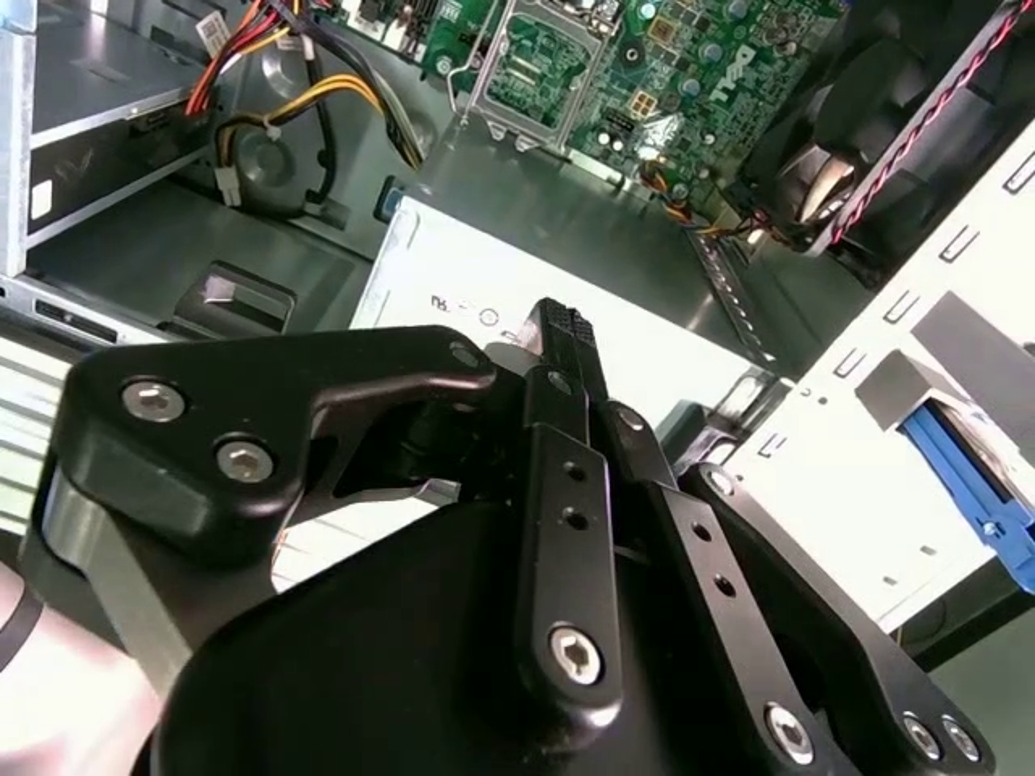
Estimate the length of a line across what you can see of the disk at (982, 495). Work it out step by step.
True size ≈ 2.3 cm
Opposite edges: (961, 513), (1000, 481)
Size in the image = √((1000 - 961)² + (513 - 481)²) = 50 px
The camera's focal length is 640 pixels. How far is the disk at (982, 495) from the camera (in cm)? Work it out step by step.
Depth = focal length · true size / size in the image = 640 · 2.3 / 50 = 29.4 cm
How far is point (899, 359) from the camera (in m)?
0.379
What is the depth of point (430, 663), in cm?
6.5
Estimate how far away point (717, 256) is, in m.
0.314
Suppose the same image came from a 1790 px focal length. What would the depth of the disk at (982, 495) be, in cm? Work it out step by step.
Depth = focal length · true size / size in the image = 1790 · 2.3 / 50 = 82.3 cm
